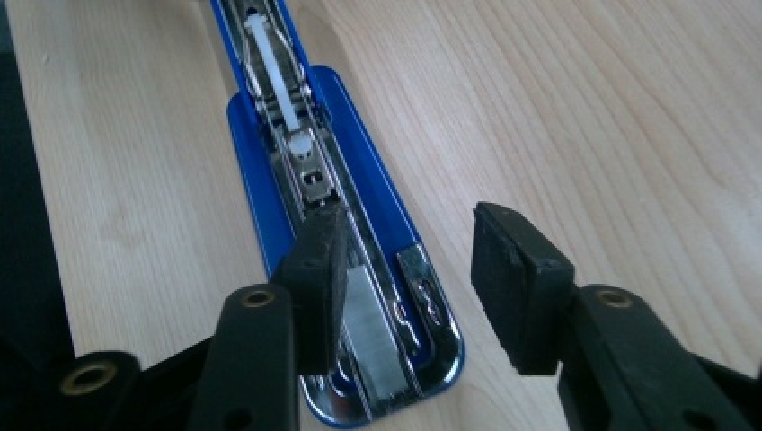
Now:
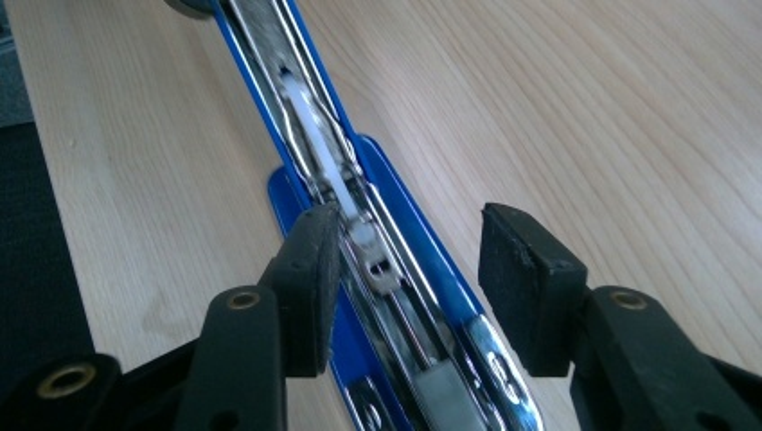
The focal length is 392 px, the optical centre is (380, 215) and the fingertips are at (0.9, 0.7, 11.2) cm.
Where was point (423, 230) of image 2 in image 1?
[375, 166]
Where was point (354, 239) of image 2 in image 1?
[292, 150]
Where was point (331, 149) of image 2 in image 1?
[284, 74]
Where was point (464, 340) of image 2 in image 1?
[396, 266]
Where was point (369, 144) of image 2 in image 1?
[334, 80]
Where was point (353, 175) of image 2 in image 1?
[300, 95]
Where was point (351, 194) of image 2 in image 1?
[297, 115]
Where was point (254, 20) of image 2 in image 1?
out of view
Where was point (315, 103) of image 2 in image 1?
[273, 31]
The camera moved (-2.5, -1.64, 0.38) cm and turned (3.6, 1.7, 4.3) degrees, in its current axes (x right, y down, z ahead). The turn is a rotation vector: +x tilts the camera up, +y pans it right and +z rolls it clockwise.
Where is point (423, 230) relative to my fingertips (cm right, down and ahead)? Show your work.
Same point in image 1: (375, 166)
Lens distortion: small
With the camera's turn undone = (375, 166) rotated by (-3.6, -1.7, -4.3) degrees = (361, 192)
Parallax in x = 361 − 423 = -62 px
Pixels from centre = 361 − 380 = -19 px
Depth = (focal length × move right − pixels from centre × move ahead) / parallax = (392 × (-2.5) − (-19) × 0.38) / (-62) = (-980 − (-7.22)) / (-62) = -972.78 / (-62) = 15.7 cm
Right of the camera = (x − centre x) × depth / focal length = (423 − 380) × 15.7 / 392 = 1.7 cm
Down from the camera = (y − centre y) × depth / focal length = (230 − 215) × 15.7 / 392 = 0.6 cm
Offset = (right, down, depth) − fingertips = (1.7, 0.6, 15.7) − (0.9, 0.7, 11.2) = (0.8, -0.1, 4.5) cm
Between the fingers? no
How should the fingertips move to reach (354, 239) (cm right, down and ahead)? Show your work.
Same point in image 1: (292, 150)
Lens distortion: small
With the camera's turn undone = (292, 150) rotated by (-3.6, -1.7, -4.3) degrees = (277, 182)
Parallax in x = 277 − 354 = -77 px
Pixels from centre = 277 − 380 = -103 px
Depth = (focal length × move right − pixels from centre × move ahead) / parallax = (392 × (-2.5) − (-103) × 0.38) / (-77) = (-980 − (-39.14)) / (-77) = -940.86 / (-77) = 12.2 cm
Right of the camera = (x − centre x) × depth / focal length = (354 − 380) × 12.2 / 392 = -0.8 cm
Down from the camera = (y − centre y) × depth / focal length = (239 − 215) × 12.2 / 392 = 0.7 cm
Offset = (right, down, depth) − fingertips = (-0.8, 0.7, 12.2) − (0.9, 0.7, 11.2) = (-1.7, 0.0, 1.0) cm
Between the fingers? maybe
